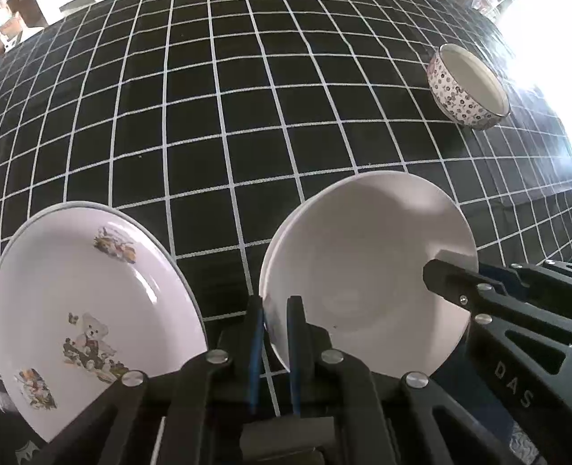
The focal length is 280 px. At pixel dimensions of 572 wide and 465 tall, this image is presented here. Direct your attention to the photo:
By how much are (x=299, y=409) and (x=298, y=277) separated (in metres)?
0.072

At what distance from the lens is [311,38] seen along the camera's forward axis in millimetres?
253

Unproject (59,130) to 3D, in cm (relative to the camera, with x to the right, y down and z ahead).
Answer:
(-22.8, -10.4, 19.2)

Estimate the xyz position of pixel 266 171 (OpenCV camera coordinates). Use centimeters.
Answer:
(-1.4, -4.7, 20.7)

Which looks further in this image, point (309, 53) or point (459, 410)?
point (309, 53)

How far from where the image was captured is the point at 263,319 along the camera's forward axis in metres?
0.109

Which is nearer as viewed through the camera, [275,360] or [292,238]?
[292,238]

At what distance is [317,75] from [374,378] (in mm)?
261

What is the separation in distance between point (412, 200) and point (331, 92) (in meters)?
0.158

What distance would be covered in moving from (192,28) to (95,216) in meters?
0.249

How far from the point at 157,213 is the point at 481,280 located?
209mm

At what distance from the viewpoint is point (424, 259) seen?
14.3 cm

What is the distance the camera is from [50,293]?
0.468 feet

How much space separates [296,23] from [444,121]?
207mm

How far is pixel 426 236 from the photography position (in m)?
0.138

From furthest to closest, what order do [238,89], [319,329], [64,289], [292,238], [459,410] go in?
[238,89] → [64,289] → [292,238] → [319,329] → [459,410]

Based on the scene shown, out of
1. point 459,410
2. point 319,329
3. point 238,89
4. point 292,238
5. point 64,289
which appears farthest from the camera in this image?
point 238,89

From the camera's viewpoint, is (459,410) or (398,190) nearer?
(459,410)

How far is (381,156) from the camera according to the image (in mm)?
225

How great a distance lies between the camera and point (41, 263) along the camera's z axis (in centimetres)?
14.3

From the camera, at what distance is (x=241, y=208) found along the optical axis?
7.79 inches

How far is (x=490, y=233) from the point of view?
225 mm

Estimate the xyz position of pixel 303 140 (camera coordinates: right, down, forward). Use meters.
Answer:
(0.015, -0.076, 0.218)
